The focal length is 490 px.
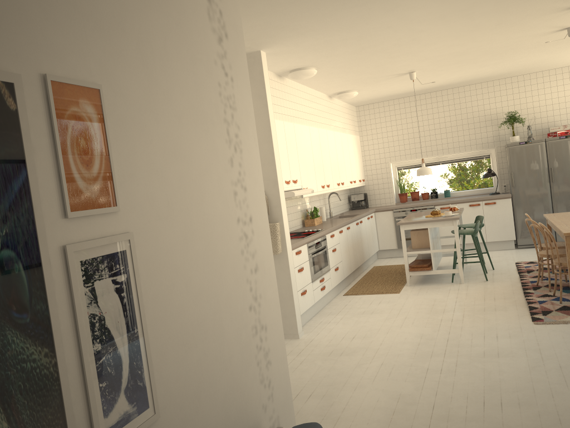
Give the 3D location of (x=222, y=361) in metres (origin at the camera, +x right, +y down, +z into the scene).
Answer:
(-0.19, 0.45, 1.47)

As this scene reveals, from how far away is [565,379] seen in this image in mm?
3324

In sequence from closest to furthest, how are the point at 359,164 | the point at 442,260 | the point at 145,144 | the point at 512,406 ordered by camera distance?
1. the point at 145,144
2. the point at 512,406
3. the point at 442,260
4. the point at 359,164

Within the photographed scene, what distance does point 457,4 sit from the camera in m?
4.27

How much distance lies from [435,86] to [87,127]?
820 centimetres

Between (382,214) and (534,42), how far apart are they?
12.6 ft

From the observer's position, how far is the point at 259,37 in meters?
4.45

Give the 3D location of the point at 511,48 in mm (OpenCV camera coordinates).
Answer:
(2889, -2056, 6288)

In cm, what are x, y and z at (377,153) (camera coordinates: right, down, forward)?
(178, -109, 947)

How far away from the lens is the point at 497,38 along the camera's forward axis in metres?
5.67

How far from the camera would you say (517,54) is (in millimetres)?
6714

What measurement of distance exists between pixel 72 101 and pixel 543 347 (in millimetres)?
4050

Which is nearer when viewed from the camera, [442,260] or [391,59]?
[391,59]

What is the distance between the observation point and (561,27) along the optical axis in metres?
5.55

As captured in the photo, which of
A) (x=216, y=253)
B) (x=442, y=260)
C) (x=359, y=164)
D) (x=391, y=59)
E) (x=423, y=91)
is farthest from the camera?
(x=359, y=164)

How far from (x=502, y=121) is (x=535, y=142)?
2.19ft

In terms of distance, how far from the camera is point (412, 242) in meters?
6.70

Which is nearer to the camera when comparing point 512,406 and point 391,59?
point 512,406

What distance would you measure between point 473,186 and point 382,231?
6.09 ft

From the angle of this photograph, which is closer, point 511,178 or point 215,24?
point 215,24

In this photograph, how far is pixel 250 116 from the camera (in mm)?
1830

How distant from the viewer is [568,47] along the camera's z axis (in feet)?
21.8

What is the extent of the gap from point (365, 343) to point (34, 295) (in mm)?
4039
